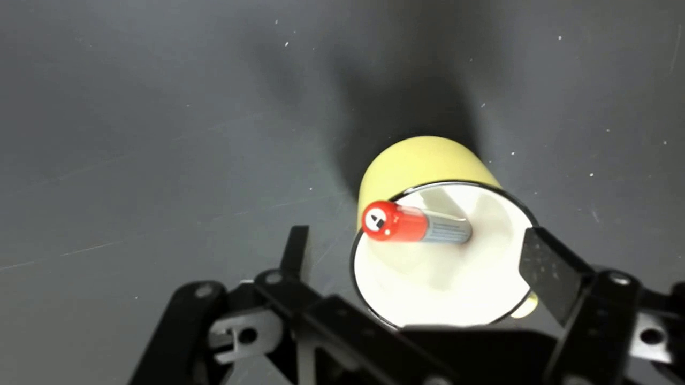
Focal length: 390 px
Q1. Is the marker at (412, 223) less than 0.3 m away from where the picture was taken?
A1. yes

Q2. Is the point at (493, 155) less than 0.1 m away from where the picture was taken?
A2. no

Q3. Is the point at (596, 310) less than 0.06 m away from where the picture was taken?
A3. no

